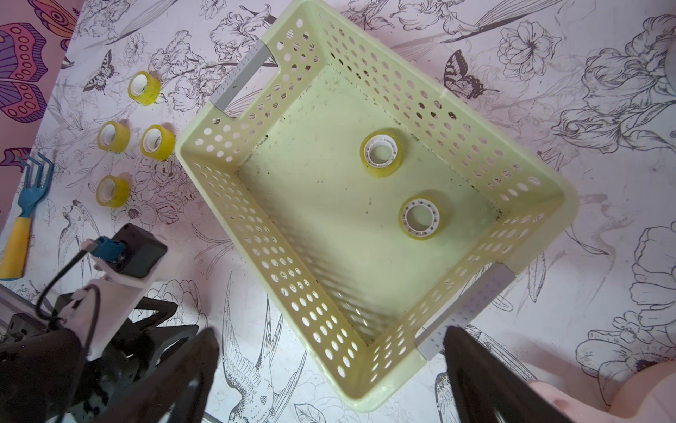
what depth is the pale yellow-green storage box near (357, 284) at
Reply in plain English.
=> Around 10.3 in.
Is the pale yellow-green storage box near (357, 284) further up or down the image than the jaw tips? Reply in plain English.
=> In the image, the pale yellow-green storage box near (357, 284) appears further up.
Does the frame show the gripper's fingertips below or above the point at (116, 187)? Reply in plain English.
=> The gripper's fingertips appear below the point at (116, 187) in the frame.
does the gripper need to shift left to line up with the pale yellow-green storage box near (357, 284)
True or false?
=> False
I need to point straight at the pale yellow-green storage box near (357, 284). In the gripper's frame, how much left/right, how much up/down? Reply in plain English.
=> Move 1.1 in right and 3.9 in down.
